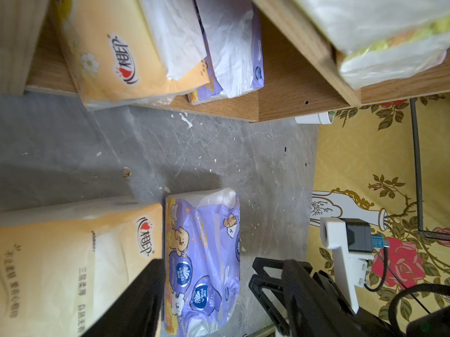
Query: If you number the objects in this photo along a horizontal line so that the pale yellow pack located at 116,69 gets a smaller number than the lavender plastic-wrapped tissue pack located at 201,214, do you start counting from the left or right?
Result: left
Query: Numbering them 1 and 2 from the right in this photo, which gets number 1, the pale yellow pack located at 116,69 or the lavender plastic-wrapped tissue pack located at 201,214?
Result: the lavender plastic-wrapped tissue pack
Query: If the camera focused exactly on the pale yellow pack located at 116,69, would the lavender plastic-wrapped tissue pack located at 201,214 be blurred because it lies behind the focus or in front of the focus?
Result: behind the focus
